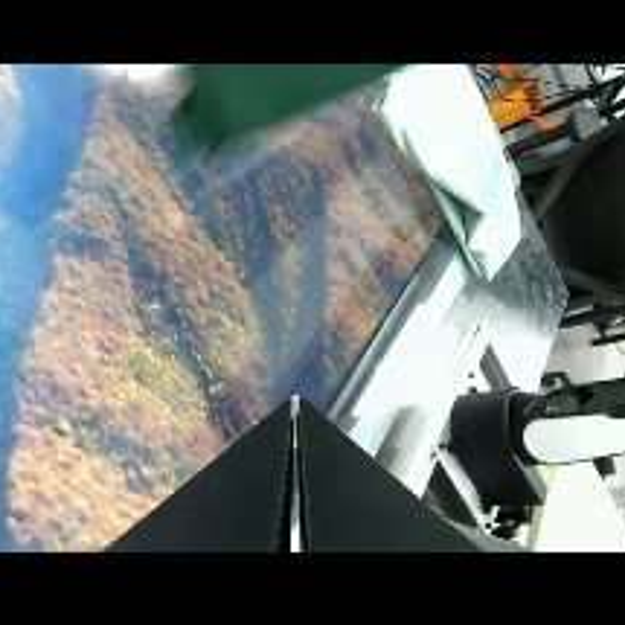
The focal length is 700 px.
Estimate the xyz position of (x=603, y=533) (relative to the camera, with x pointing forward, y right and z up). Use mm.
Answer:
(1035, 427, -325)

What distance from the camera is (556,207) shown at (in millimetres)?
1879

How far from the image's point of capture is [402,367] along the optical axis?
0.807 m

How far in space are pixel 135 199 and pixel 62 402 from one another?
176 mm

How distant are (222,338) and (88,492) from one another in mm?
179

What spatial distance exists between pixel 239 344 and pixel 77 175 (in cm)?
20.1

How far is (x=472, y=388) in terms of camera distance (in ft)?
2.909

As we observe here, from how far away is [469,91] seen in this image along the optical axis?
1.023 metres

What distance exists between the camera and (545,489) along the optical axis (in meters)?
0.815

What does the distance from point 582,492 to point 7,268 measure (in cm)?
86.1

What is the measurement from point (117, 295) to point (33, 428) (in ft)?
0.398

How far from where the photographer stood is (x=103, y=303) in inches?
20.40

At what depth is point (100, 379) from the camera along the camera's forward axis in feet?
1.656

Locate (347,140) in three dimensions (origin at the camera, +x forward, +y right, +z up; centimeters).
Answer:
(81.6, 4.0, 20.0)

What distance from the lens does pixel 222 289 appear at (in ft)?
2.025

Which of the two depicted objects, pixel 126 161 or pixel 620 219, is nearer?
pixel 126 161

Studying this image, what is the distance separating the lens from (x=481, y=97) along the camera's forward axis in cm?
105.2

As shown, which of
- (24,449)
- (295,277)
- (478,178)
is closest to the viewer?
(24,449)

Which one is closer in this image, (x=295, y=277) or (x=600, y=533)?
(x=295, y=277)

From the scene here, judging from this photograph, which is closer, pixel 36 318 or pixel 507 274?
pixel 36 318

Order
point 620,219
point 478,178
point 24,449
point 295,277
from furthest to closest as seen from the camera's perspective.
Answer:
point 620,219 → point 478,178 → point 295,277 → point 24,449

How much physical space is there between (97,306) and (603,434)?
0.515m

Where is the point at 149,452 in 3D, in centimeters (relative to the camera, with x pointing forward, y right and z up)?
(52.7, -12.4, -10.6)
